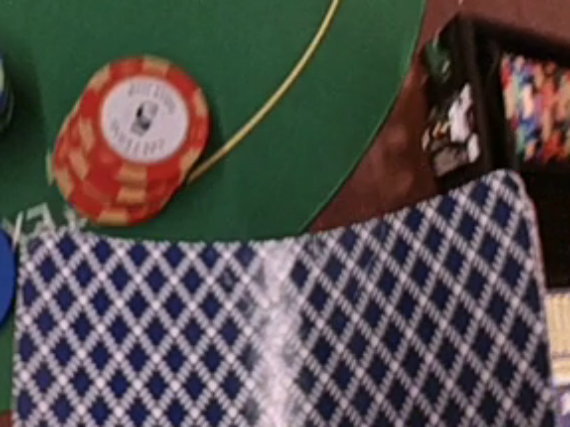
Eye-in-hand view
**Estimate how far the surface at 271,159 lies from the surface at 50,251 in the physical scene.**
6.3 inches

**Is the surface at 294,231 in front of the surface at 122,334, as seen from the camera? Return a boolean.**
false

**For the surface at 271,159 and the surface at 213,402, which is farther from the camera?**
the surface at 271,159

